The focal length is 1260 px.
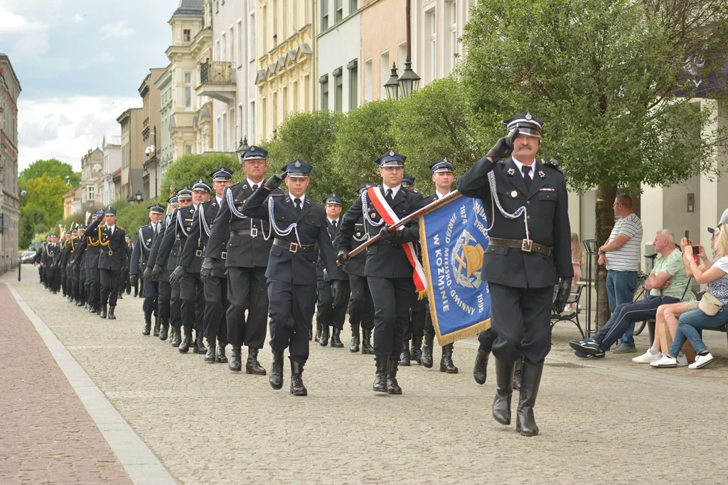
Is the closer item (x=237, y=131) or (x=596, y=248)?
(x=596, y=248)

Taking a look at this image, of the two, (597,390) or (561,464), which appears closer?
(561,464)

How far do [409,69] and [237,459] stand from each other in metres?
16.1

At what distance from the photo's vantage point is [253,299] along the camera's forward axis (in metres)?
12.3

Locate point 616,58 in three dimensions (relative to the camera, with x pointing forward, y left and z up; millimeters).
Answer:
(15094, -3016, 2197)

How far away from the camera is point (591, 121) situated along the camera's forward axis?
595 inches

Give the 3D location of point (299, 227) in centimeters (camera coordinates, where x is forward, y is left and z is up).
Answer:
(1110, 56, 13)

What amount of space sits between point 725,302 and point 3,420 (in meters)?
7.33

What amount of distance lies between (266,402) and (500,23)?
7471 millimetres

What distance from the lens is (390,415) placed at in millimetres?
9336

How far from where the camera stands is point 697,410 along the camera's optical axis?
32.2 ft

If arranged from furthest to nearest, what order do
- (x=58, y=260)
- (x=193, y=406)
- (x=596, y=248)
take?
1. (x=58, y=260)
2. (x=596, y=248)
3. (x=193, y=406)

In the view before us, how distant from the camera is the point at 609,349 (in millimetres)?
15039

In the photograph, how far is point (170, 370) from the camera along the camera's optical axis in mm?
12938

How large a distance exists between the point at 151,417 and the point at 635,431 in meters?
3.46

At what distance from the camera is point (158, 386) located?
1130 cm

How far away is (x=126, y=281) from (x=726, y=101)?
26.8 m

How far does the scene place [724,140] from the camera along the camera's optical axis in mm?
17047

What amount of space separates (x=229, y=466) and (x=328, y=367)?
6157mm

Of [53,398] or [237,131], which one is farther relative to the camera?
[237,131]

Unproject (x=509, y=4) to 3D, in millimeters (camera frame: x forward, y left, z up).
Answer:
(15766, -1812, 2968)

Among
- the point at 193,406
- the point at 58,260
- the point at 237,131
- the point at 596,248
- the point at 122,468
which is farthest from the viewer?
the point at 237,131

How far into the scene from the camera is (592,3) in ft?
50.3
